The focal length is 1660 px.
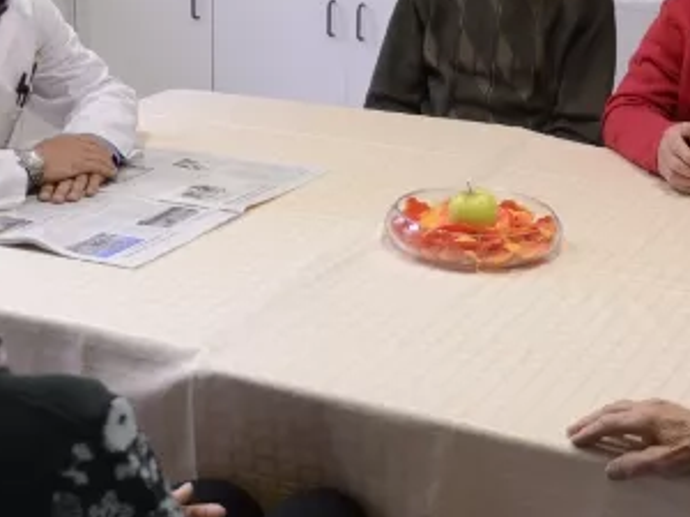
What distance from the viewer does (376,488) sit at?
6.14ft

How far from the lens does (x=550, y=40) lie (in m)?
3.38

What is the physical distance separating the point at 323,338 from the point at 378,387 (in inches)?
6.0

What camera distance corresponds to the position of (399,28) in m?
3.45

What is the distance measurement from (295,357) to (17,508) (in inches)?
26.0

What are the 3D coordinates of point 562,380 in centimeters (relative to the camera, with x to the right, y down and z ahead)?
(25, 14, 189)

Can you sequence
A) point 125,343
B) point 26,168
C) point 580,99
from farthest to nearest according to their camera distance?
point 580,99, point 26,168, point 125,343

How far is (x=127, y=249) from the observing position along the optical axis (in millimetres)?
2284

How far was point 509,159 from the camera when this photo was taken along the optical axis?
9.34 ft

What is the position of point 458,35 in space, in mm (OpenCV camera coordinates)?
(234, -457, 3416)

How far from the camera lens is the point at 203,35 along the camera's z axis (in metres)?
5.25

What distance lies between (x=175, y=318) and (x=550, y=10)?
158 centimetres

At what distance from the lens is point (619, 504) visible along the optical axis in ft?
5.67

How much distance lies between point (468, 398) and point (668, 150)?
3.19 feet

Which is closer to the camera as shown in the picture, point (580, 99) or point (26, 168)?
point (26, 168)

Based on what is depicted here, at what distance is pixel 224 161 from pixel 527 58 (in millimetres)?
885

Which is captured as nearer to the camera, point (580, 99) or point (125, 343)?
point (125, 343)

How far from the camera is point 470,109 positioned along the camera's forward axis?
3424 millimetres

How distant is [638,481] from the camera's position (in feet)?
5.59

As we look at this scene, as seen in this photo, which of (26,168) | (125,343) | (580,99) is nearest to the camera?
(125,343)

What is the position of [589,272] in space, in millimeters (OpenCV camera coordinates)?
(333, 19, 2254)

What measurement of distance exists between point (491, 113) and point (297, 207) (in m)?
1.00
